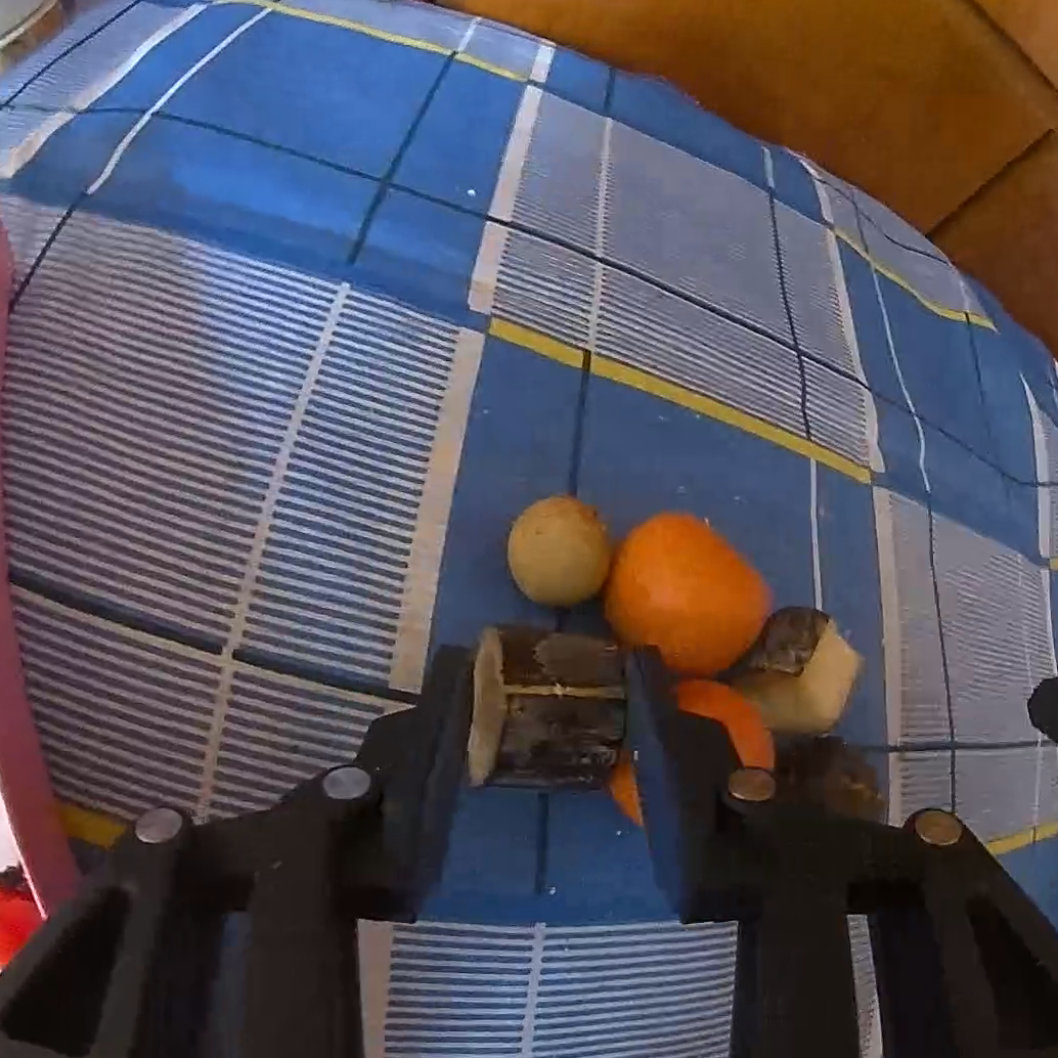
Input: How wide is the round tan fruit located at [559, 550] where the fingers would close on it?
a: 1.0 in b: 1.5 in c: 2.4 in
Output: a
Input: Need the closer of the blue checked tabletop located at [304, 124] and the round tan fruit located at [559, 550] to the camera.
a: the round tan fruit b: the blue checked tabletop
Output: a
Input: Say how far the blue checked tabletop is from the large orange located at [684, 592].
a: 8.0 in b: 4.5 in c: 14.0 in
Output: a
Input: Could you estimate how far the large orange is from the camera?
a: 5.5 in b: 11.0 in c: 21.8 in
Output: a
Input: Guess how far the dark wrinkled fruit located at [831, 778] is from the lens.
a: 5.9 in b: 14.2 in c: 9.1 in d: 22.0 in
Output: a
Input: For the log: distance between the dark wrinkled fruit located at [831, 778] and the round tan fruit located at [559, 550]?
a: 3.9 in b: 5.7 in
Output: a
